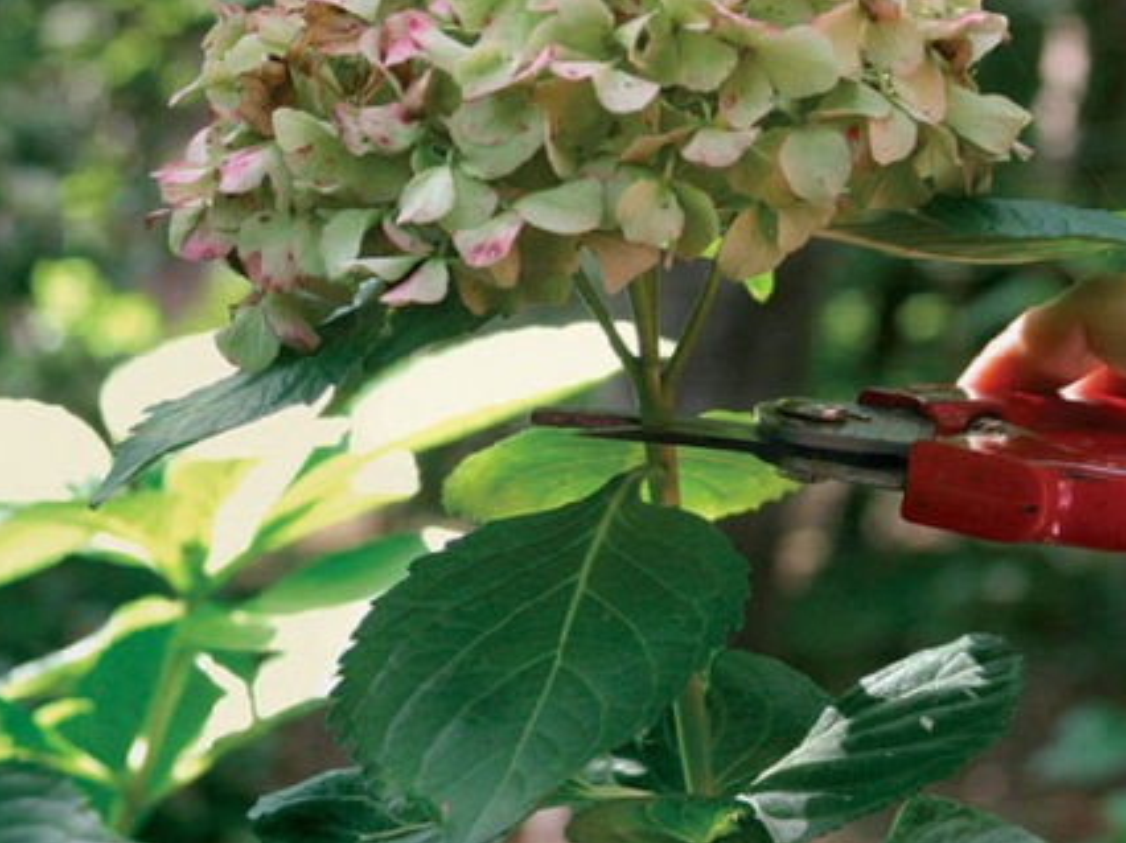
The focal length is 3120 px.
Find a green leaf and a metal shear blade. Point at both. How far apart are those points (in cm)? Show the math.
Green leaf: at (532, 656), depth ≈ 64.5 cm
Metal shear blade: at (762, 439), depth ≈ 71.9 cm
Offset across the image ≈ 6.5 cm
Depth offset = 71.9 - 64.5 = 7.4 cm
Straight-line distance = sqrt(offset across the image^2 + depth offset^2) = sqrt(6.5^2 + 7.4^2) = 9.8 cm
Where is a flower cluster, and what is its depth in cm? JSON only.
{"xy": [585, 91], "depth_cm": 63.3}
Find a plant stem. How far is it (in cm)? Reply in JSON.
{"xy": [672, 495], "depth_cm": 72.9}
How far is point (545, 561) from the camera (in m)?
0.671
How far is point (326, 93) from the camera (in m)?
0.650
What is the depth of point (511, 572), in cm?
67.0
